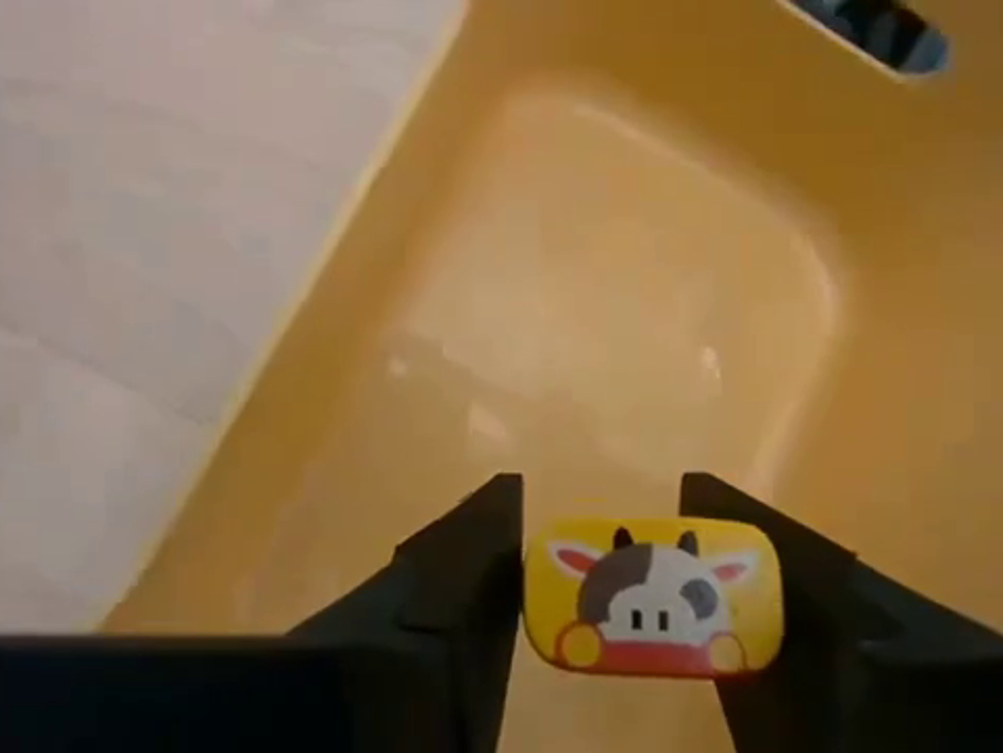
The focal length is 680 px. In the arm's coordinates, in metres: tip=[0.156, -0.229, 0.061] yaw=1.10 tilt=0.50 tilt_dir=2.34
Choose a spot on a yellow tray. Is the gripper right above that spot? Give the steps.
Yellow tray: pixel (717, 252)
Spot straight below the gripper: (540, 482)
Offset right in the image ~ 0.047 m
Offset up in the image ~ 0.061 m
Image right, in the arm's axes = (cos(yaw), sin(yaw)) = (cos(1.10), sin(1.10)) = (0.454, 0.891)
Image up, in the arm's axes = (-sin(yaw), cos(yaw)) = (-0.891, 0.454)
Move = offset right * image right + offset up * image up = 0.047 * (0.454, 0.891) + 0.061 * (-0.891, 0.454) = (-0.033, 0.070) m
Goal = tip + move = (0.156, -0.229) + (-0.033, 0.070) = (0.123, -0.159) m
Length of the move = sqrt((-0.033)**2 + 0.070**2) = 0.077 m
Lined up (within 0.02 m)? 0.077 >= 0.02, so no
